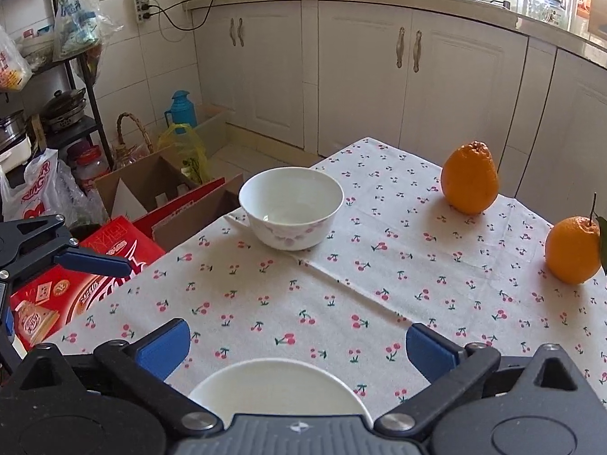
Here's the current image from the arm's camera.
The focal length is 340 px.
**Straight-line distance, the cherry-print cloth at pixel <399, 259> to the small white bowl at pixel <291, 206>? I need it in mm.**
138mm

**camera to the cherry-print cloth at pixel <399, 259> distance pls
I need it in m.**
0.350m

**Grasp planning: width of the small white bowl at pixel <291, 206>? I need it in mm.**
100mm

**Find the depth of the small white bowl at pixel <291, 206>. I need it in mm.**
394mm

